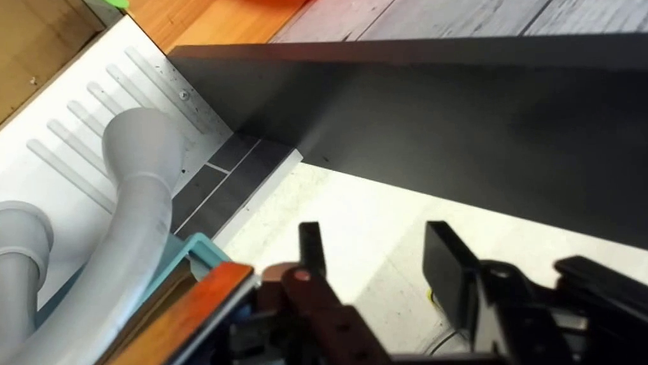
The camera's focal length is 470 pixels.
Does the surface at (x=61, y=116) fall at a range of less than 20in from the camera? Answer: Yes
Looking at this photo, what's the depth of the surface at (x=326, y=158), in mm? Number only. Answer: 271
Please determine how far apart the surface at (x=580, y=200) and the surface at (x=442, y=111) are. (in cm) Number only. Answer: 5.0
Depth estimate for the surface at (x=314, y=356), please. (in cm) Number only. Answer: 9.7
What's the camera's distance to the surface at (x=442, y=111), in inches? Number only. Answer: 6.2
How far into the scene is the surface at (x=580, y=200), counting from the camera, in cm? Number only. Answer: 14.8
